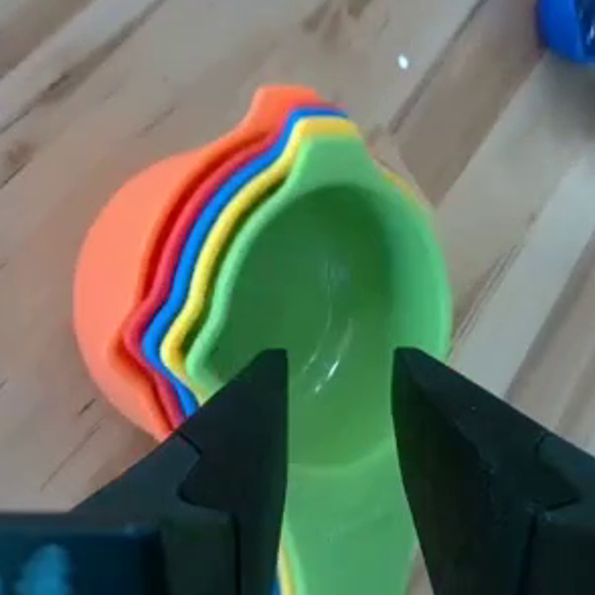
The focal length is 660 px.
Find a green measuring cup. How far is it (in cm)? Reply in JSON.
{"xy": [330, 290], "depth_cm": 16.4}
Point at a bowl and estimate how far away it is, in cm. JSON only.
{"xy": [132, 272], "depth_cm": 12.8}
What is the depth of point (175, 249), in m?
0.126
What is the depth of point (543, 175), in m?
0.295
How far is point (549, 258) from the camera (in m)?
0.301
